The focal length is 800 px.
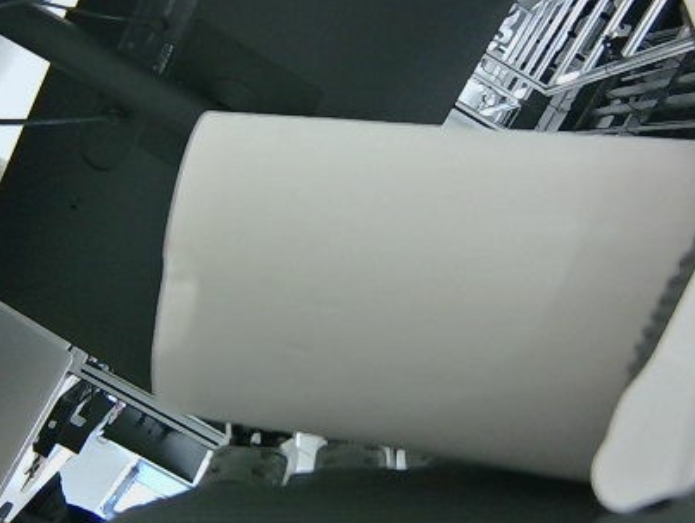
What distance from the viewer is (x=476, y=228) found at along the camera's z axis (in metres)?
0.11

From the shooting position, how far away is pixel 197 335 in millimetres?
122

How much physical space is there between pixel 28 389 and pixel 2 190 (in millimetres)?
224

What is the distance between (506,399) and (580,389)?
0.01 metres

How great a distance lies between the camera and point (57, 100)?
0.69 meters

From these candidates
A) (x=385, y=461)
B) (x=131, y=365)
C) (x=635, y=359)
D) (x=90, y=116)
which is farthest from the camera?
(x=131, y=365)

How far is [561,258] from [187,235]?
5.4 cm

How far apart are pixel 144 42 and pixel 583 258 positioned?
61.7cm

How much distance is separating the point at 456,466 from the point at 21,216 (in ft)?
2.23

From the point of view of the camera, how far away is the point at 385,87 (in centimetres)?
64.5

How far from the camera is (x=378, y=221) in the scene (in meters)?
0.11

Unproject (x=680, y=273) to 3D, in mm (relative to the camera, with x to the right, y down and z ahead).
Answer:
(45, 2, 107)

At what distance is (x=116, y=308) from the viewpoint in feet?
2.39

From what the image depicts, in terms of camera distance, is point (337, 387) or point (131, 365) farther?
point (131, 365)

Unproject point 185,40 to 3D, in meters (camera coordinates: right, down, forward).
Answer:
(-0.134, -0.183, 0.660)

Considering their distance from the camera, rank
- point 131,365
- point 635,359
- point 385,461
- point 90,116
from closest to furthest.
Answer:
point 635,359, point 385,461, point 90,116, point 131,365

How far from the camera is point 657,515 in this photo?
3.08 inches

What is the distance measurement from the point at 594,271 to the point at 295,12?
57.4 cm

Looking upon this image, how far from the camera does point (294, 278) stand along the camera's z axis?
11.6 cm

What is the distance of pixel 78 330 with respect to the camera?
744 millimetres

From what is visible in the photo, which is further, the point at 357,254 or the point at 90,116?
the point at 90,116

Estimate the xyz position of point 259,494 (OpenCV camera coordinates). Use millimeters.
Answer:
(-11, 30, 106)
